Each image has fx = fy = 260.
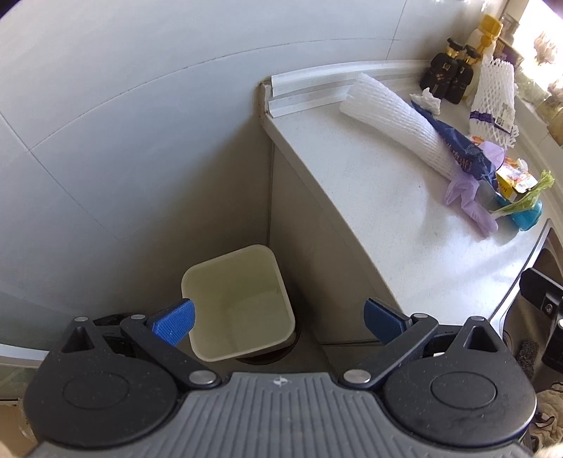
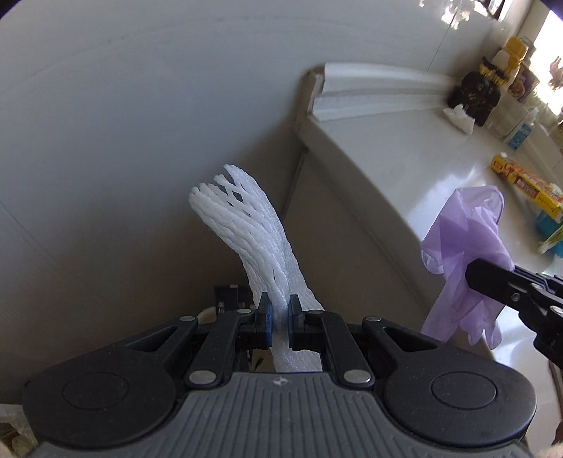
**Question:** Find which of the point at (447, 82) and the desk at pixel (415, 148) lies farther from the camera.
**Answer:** point at (447, 82)

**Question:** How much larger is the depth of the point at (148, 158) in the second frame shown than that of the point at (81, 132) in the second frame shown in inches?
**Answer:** 2.5

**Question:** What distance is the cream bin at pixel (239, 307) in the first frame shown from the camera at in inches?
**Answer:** 30.4

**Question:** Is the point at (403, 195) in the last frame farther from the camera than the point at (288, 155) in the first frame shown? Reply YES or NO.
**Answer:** NO

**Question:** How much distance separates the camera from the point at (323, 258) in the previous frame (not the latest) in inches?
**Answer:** 17.5

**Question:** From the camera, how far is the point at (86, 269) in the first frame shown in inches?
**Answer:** 17.1

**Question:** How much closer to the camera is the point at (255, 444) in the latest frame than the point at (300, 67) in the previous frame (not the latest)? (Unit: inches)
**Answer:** 11.3

